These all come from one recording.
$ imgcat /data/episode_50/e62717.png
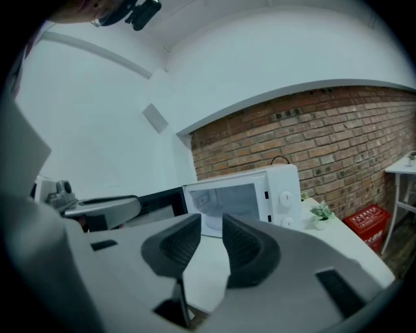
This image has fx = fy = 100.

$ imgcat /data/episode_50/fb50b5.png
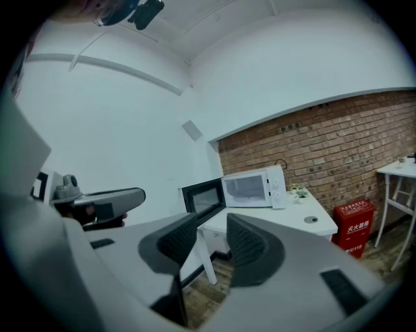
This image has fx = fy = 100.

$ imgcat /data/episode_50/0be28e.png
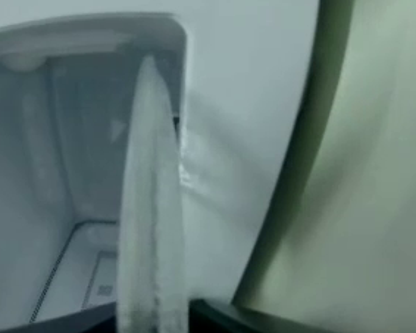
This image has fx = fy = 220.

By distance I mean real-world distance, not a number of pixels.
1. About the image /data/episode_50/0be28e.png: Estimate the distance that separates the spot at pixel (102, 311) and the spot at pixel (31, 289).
It comes to 239 mm.
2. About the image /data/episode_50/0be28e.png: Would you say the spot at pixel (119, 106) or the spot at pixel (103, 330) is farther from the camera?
Farther: the spot at pixel (119, 106)
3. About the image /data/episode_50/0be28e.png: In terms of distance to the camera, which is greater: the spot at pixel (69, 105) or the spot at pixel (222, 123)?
The spot at pixel (69, 105) is further away.
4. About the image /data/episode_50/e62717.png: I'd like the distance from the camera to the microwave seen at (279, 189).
I'd say 215 mm.
